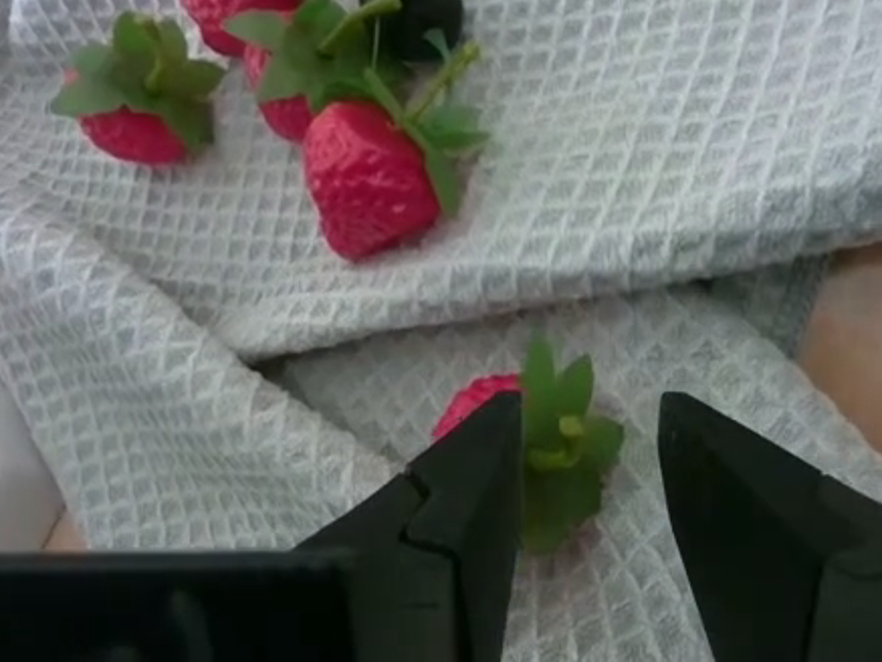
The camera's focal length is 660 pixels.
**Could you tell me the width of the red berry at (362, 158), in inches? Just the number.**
0.9

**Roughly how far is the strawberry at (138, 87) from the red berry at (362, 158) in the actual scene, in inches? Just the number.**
3.2

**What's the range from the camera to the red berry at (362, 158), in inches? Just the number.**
5.1

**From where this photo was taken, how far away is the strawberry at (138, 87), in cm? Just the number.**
16.6

